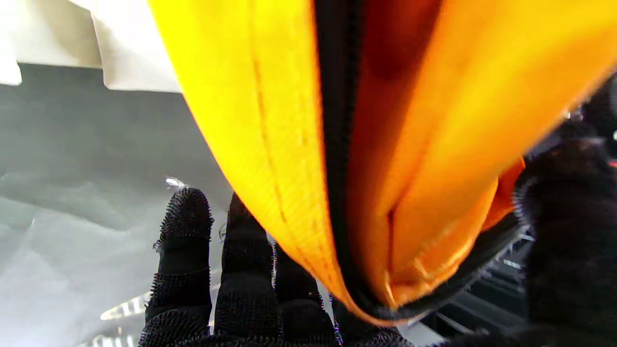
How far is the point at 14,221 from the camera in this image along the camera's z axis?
1.370 feet

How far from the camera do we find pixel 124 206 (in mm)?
520

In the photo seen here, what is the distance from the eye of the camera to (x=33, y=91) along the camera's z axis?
0.45m

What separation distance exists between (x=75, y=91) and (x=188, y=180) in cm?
26.2

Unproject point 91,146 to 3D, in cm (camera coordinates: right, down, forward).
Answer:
(-39.7, -5.5, 49.0)

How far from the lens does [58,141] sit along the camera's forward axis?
1.508ft

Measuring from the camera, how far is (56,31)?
1.545 ft

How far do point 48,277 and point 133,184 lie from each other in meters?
0.20

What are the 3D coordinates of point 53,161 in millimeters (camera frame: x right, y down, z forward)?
(-434, -26, 453)

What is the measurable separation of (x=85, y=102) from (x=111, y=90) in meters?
0.05

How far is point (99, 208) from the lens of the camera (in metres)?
0.49

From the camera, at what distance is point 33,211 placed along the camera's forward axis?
432 millimetres

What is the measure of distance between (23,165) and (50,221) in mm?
102

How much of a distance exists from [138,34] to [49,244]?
440mm

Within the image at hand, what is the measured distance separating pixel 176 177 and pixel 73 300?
28.8cm

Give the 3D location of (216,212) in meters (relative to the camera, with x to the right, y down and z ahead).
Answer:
(-0.210, 0.088, 0.641)

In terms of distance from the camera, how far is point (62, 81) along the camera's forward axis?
1.557ft

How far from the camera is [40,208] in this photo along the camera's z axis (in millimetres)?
438
